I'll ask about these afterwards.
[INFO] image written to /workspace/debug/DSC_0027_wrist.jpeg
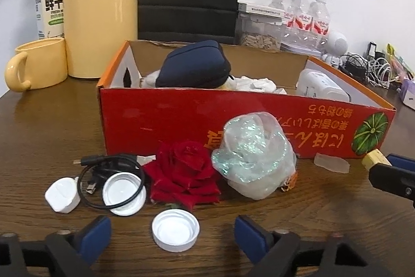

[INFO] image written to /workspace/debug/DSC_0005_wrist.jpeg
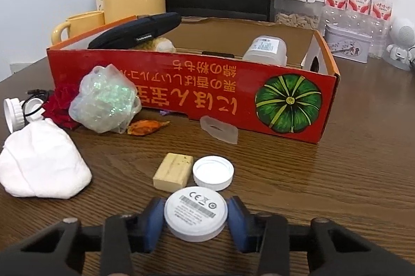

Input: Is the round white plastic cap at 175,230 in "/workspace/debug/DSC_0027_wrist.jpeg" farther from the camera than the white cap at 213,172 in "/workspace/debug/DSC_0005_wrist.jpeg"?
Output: Nope
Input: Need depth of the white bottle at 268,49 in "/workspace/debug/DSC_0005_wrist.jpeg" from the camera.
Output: 10 inches
